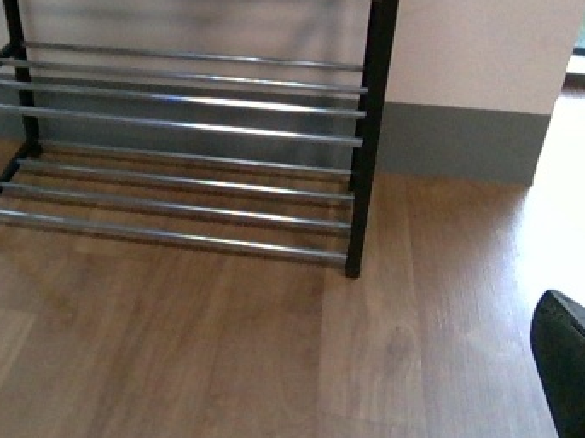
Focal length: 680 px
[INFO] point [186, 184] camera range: 36.0 in
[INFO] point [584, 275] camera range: 34.8 in
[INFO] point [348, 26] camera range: 33.6 in
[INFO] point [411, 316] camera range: 32.0 in
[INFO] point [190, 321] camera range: 30.9 in
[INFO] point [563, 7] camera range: 32.8 in
